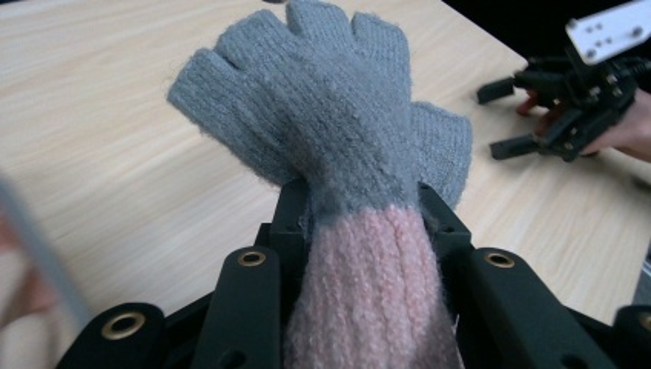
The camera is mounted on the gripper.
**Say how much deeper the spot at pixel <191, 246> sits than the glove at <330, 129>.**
5.6in

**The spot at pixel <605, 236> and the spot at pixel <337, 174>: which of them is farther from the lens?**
the spot at pixel <605, 236>

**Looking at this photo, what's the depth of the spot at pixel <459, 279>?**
3.0in

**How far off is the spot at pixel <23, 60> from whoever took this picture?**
11.2in

